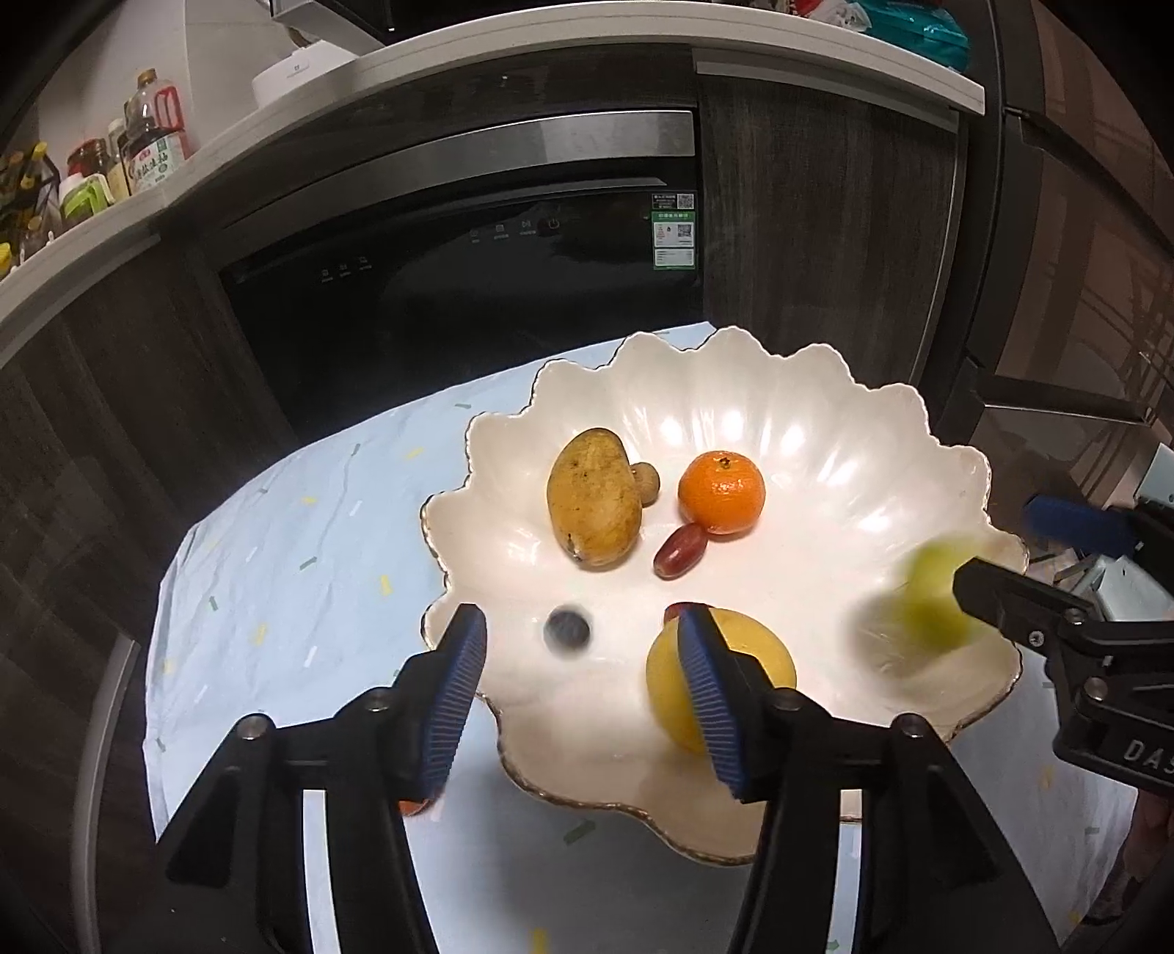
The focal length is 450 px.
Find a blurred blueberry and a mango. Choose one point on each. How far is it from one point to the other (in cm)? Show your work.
Blurred blueberry: pixel (566, 630), depth ~ 20.8 cm
Mango: pixel (591, 499), depth ~ 22.3 cm
Offset in the image plane ~ 6.3 cm
Depth offset = 22.3 - 20.8 = 1.5 cm
Straight-line distance = sqrt(offset in the image plane**2 + depth offset**2) = sqrt(6.3**2 + 1.5**2) = 6.5 cm
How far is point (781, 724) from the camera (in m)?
0.070
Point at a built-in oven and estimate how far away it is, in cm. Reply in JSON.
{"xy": [470, 295], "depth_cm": 45.1}
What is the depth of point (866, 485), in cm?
23.3
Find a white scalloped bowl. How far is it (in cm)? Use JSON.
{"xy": [866, 470], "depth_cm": 23.4}
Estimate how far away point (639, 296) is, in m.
0.448
